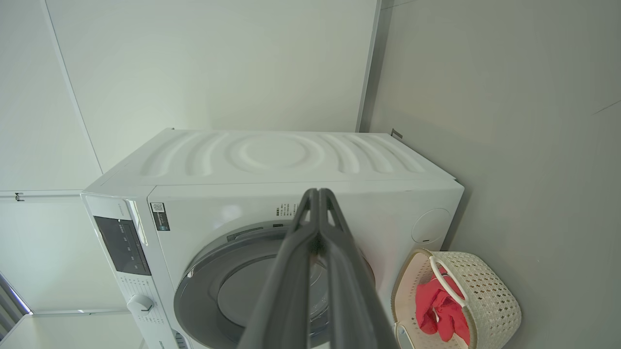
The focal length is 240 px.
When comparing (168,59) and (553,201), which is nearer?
(553,201)

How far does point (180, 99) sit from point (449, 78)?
3.006 feet

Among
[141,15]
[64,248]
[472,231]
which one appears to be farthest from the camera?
[64,248]

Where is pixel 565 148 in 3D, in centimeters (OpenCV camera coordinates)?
(42.3, -7.2, 36.6)

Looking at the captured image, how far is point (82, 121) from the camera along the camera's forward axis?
87.2 cm

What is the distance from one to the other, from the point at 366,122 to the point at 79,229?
135.4 centimetres

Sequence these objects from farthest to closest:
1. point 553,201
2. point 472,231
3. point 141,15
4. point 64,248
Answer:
point 64,248
point 141,15
point 472,231
point 553,201

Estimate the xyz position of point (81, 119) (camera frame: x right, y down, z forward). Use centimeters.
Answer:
(-85.5, -27.1, 85.0)

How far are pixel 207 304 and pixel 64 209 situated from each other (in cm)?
90.8

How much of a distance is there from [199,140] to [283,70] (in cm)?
43.3

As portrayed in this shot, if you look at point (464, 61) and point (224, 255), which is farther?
point (464, 61)

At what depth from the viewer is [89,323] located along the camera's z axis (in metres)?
1.19

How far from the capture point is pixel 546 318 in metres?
0.38

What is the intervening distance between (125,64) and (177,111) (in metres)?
0.22

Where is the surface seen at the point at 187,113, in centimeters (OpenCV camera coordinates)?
(-48.1, -31.0, 92.8)

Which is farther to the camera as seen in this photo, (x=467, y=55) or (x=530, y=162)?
(x=467, y=55)

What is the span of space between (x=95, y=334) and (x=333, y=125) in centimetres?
164.8

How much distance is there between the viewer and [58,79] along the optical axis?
2.551ft

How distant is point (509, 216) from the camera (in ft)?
1.53

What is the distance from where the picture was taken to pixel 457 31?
0.59 meters

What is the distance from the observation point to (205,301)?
553 millimetres

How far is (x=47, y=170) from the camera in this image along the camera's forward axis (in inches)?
35.65

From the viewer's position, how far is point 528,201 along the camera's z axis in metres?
0.43
